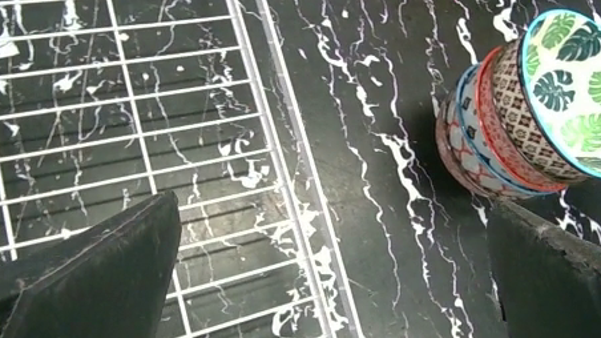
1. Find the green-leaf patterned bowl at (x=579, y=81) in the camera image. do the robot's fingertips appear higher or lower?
lower
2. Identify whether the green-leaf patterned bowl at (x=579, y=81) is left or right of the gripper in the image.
right
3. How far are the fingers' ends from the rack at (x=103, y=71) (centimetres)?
30.5
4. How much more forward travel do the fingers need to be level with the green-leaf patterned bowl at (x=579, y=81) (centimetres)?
21.8
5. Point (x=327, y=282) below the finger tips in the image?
yes
